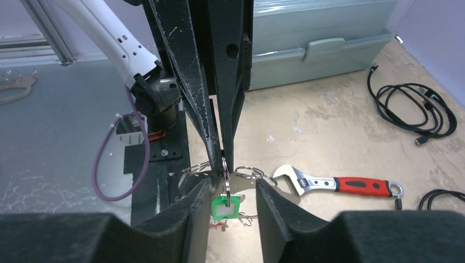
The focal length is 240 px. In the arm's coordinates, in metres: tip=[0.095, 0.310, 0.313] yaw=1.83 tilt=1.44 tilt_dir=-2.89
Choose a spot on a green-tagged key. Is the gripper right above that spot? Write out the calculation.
Green-tagged key: pixel (223, 212)
Where the gripper would land: (232, 197)
Gap right in the image ~ -0.007 m
Gap up in the image ~ -0.006 m
Image right, in the arm's axes = (cos(yaw), sin(yaw)) = (cos(1.83), sin(1.83)) = (-0.256, 0.967)
Image up, in the arm's axes = (-sin(yaw), cos(yaw)) = (-0.967, -0.256)
Move = gap right * image right + gap up * image up = -0.007 * (-0.256, 0.967) + (-0.006) * (-0.967, -0.256) = (0.008, -0.005) m
New position = tip + move = (0.095, 0.310) + (0.008, -0.005) = (0.103, 0.305) m
Distance to move = sqrt(0.008**2 + (-0.005)**2) = 0.009 m
Lined up (within 0.02 m)? 0.009 < 0.02, so yes
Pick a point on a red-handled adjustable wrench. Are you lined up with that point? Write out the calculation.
Red-handled adjustable wrench: pixel (359, 186)
Where the gripper would land: (232, 197)
Gap right in the image ~ 0.248 m
Gap up in the image ~ 0.119 m
Image right, in the arm's axes = (cos(yaw), sin(yaw)) = (cos(1.83), sin(1.83)) = (-0.256, 0.967)
Image up, in the arm's axes = (-sin(yaw), cos(yaw)) = (-0.967, -0.256)
Move = gap right * image right + gap up * image up = 0.248 * (-0.256, 0.967) + 0.119 * (-0.967, -0.256) = (-0.179, 0.209) m
New position = tip + move = (0.095, 0.310) + (-0.179, 0.209) = (-0.084, 0.519) m
Distance to move = sqrt((-0.179)**2 + 0.209**2) = 0.275 m
Lined up (within 0.02 m)? 0.275 >= 0.02, so no
